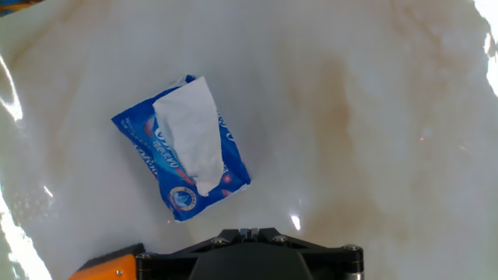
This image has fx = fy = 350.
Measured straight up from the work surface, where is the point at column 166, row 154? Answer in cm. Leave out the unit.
5.8
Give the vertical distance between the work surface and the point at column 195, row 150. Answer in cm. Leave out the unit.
6.2
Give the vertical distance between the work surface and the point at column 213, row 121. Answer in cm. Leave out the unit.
5.3
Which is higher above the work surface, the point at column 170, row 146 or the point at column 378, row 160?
point at column 170, row 146
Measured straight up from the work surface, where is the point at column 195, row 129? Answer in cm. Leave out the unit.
5.5
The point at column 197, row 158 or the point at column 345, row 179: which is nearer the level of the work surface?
point at column 345, row 179
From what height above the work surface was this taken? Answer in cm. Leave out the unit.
40.6
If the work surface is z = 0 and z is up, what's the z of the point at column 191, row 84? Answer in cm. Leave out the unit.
4.5
